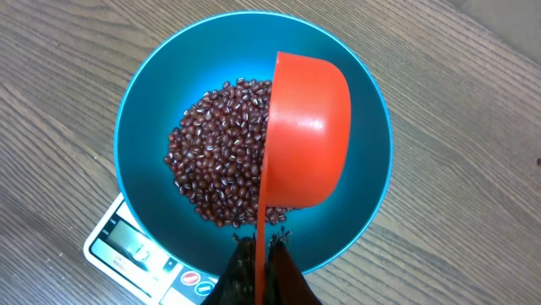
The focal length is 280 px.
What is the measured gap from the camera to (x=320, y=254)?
0.532ft

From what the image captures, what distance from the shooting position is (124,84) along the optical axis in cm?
26.9

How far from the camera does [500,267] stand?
0.867 ft

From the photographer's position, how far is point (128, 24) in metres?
0.28

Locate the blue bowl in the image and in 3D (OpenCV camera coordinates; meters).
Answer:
[127, 152], at (-0.084, 0.001, 0.163)

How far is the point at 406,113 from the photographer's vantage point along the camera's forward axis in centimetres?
28.6

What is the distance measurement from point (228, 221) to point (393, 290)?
171 millimetres

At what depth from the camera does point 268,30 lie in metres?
0.19

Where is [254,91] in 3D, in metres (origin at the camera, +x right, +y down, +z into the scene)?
(-0.012, -0.048, 0.223)

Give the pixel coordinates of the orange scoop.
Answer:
[308,135]

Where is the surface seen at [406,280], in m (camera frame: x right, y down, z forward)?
(0.129, 0.121, 0.255)

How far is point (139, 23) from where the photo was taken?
0.28 meters

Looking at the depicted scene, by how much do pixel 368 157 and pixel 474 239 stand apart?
179 millimetres

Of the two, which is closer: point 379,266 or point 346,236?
point 346,236

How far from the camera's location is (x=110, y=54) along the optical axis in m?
0.27

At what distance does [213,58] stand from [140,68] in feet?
0.19

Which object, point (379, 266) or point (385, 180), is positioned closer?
point (385, 180)

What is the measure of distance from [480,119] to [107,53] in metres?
0.40

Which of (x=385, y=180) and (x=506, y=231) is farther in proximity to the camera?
(x=506, y=231)
